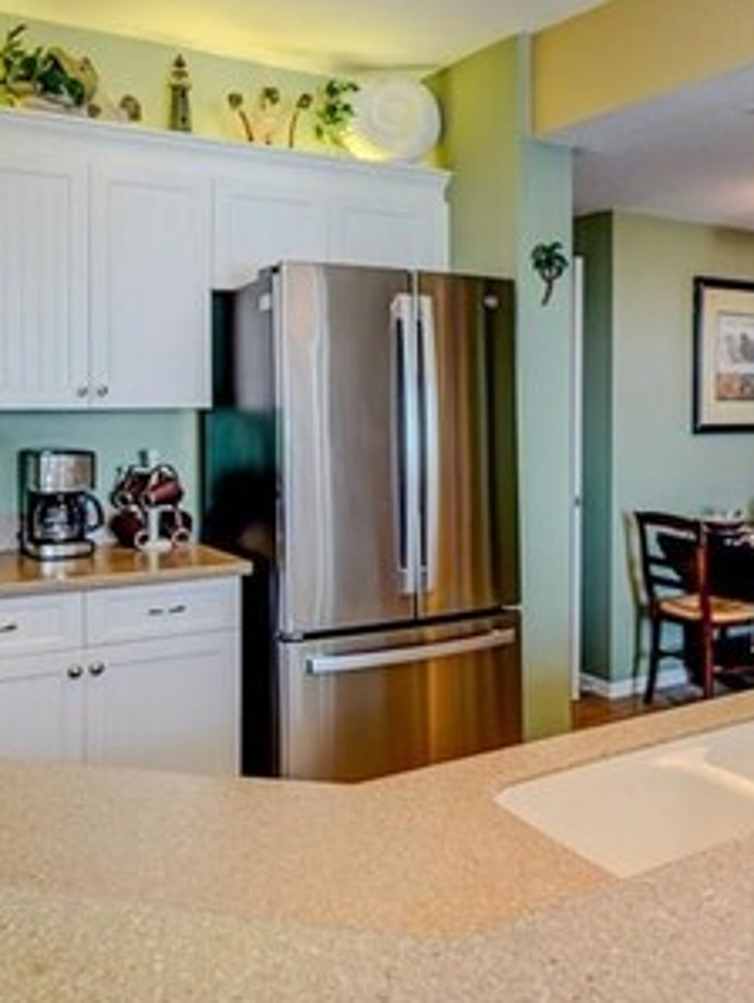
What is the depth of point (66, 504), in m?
3.02
